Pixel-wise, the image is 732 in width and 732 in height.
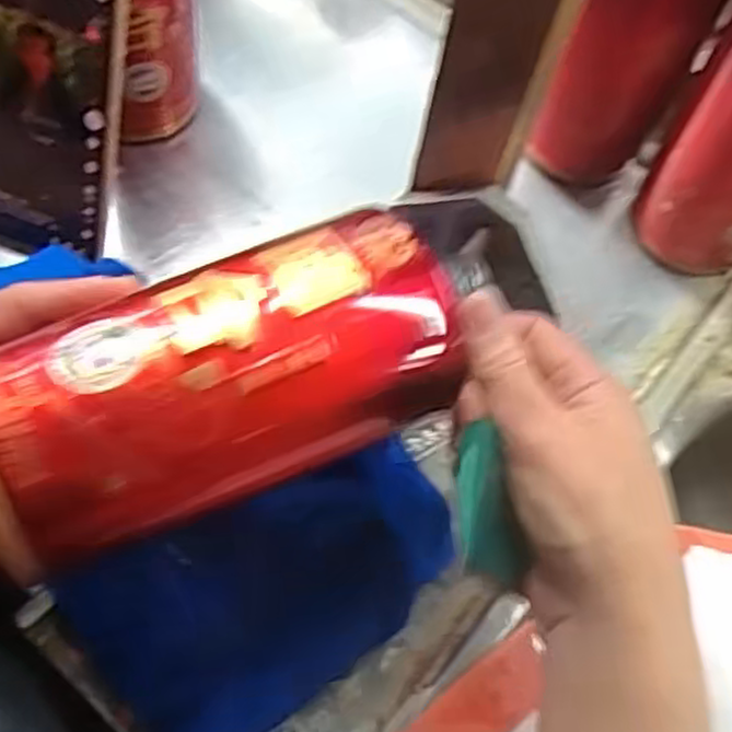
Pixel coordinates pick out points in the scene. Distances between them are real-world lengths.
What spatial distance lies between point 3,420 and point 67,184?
0.22m

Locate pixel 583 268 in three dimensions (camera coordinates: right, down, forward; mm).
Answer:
(130, -58, 498)

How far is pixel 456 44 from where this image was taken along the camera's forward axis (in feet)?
1.01

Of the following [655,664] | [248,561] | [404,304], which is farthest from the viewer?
[248,561]

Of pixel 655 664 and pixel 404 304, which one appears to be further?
pixel 404 304

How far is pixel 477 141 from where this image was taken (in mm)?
331

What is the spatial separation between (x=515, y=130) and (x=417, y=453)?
0.547 feet

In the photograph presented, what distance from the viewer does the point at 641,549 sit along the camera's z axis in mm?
259

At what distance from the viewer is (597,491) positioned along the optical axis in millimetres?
264

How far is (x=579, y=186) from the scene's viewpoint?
50.9 centimetres

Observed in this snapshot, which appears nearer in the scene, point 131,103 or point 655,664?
point 655,664

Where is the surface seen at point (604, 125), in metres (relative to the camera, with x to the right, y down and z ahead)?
(0.134, -0.135, 0.469)

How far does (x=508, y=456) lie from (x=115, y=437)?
134 millimetres

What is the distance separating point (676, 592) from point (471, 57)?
0.654 ft

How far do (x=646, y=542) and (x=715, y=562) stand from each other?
17.6 cm

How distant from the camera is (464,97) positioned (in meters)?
0.32

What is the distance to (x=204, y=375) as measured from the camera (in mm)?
250

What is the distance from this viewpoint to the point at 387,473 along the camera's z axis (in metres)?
0.39

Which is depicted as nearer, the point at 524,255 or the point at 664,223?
the point at 524,255

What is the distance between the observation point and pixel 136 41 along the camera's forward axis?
16.17 inches

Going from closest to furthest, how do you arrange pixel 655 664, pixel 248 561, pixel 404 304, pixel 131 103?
pixel 655 664
pixel 404 304
pixel 248 561
pixel 131 103

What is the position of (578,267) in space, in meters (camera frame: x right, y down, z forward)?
(0.127, -0.059, 0.499)

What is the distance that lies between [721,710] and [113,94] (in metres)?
0.41
